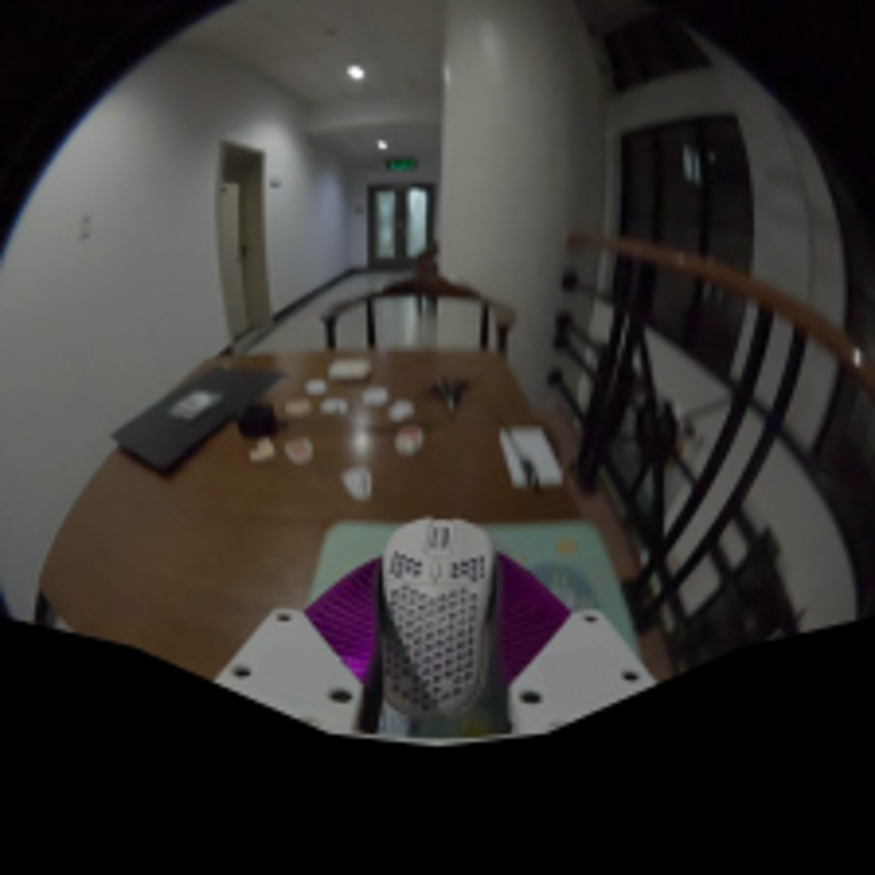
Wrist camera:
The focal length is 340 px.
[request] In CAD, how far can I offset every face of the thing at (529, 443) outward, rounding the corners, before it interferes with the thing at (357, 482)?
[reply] 16 centimeters
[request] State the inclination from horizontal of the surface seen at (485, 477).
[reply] 0°
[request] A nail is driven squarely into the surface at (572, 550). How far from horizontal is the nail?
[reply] 89°
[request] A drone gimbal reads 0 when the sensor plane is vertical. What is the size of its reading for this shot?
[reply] 34°
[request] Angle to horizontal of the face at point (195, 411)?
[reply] 2°
